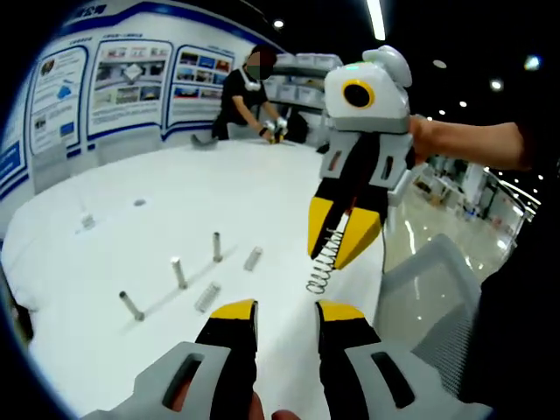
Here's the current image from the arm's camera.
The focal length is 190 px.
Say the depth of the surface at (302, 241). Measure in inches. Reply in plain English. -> Looking through the camera, the surface at (302, 241) is about 15.9 in away.
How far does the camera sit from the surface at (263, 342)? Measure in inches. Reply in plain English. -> Looking through the camera, the surface at (263, 342) is about 7.8 in away.
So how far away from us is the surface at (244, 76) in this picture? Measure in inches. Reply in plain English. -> The camera depth at the surface at (244, 76) is 45.5 in.
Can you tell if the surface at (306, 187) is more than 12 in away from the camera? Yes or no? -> Yes
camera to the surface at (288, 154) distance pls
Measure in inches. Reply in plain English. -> Along the camera's viewing axis, the surface at (288, 154) is 47.3 in out.
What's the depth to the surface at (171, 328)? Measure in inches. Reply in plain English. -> The distance from the camera to the surface at (171, 328) is 7.0 in.
